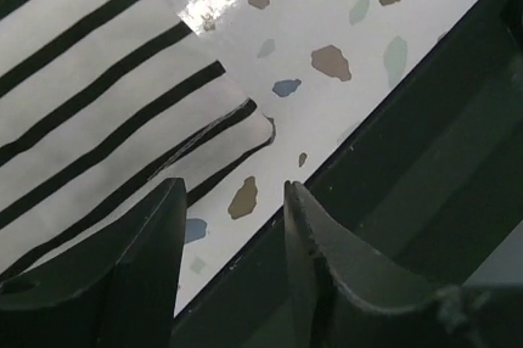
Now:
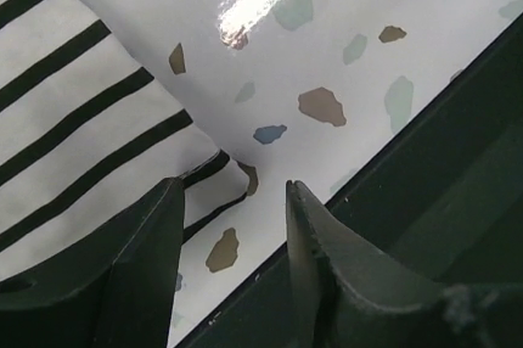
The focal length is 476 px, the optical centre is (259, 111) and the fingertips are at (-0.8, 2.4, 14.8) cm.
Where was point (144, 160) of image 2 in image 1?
[179, 109]
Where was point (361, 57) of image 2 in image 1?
[364, 19]
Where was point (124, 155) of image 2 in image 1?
[162, 103]
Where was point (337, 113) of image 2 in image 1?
[344, 69]
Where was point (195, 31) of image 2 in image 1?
out of view
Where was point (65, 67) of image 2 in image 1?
[111, 20]
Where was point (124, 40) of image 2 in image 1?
out of view
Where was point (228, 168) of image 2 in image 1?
[254, 116]
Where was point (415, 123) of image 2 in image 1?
[408, 79]
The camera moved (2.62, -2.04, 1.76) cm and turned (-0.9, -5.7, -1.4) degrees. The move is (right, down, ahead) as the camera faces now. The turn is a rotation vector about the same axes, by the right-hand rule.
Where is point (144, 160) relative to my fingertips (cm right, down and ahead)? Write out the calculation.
Same point in image 1: (179, 109)
Lens distortion: small
Without the rotation = (179, 109) rotated by (0.9, 5.7, 1.4) degrees = (227, 100)
Shift in x = 227 - 144 = 83 px
Pixels from centre = 227 - 259 = -32 px
Depth = (focal length · move right - pixels from centre · move ahead) / shift = (476 · 2.62 - (-32) · 1.76) / 83 = (1247.12 - (-56.32)) / 83 = 1303.44 / 83 = 15.7 cm
Right of the camera = (x - centre x) · depth / focal length = (144 - 259) · 15.7 / 476 = -3.8 cm
Down from the camera = (y - centre y) · depth / focal length = (160 - 111) · 15.7 / 476 = 1.6 cm
From the fingertips = (right, down, depth) - fingertips = (-3.8, 1.6, 15.7) - (-0.8, 2.4, 14.8) = (-3.0, -0.8, 0.9) cm
Would closing now pinch that exact spot? maybe
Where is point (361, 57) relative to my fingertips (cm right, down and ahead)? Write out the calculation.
Same point in image 1: (364, 19)
Lens distortion: small
Without the rotation = (364, 19) rotated by (0.9, 5.7, 1.4) degrees = (418, 12)
Shift in x = 418 - 361 = 57 px
Pixels from centre = 418 - 259 = 159 px
Depth = (focal length · move right - pixels from centre · move ahead) / shift = (476 · 2.62 - 159 · 1.76) / 57 = (1247.12 - 279.84) / 57 = 967.28 / 57 = 17.0 cm
Right of the camera = (x - centre x) · depth / focal length = (361 - 259) · 17.0 / 476 = 3.6 cm
Down from the camera = (y - centre y) · depth / focal length = (57 - 111) · 17.0 / 476 = -1.9 cm
From the fingertips = (right, down, depth) - fingertips = (3.6, -1.9, 17.0) - (-0.8, 2.4, 14.8) = (4.4, -4.3, 2.2) cm
Would closing now pinch that exact spot? no
